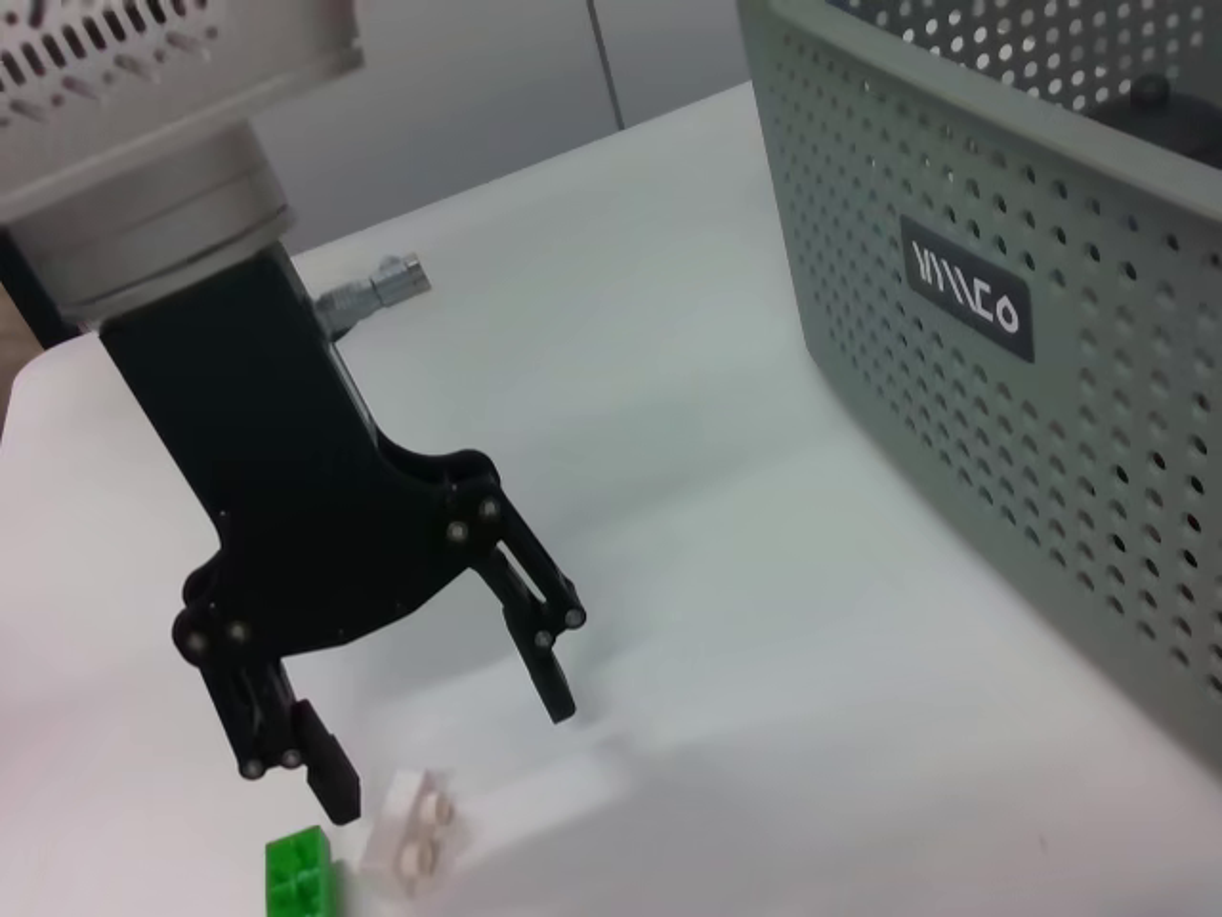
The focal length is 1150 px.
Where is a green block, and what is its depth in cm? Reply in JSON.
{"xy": [298, 858], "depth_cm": 32.5}
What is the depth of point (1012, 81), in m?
0.468
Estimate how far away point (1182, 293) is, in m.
0.218
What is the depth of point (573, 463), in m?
0.458
